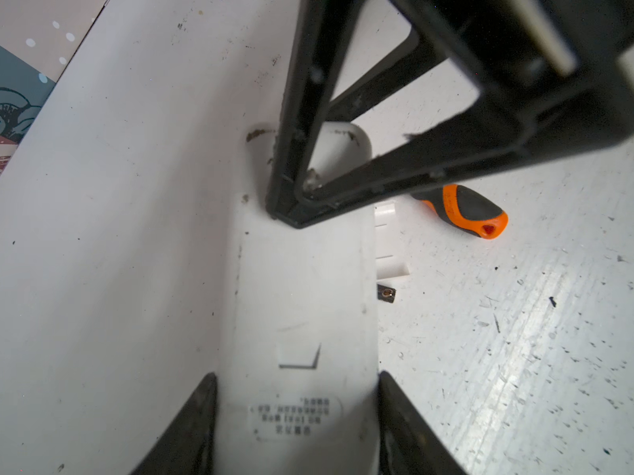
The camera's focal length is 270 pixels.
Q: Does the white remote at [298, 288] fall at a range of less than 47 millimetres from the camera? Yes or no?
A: No
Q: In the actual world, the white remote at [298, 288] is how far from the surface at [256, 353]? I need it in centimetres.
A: 2.3 centimetres
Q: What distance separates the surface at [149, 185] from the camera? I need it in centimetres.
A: 24.9 centimetres
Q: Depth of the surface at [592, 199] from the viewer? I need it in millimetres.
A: 201 millimetres
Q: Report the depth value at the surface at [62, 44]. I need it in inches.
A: 12.0 inches
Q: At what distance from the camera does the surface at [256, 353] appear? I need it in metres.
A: 0.083 metres
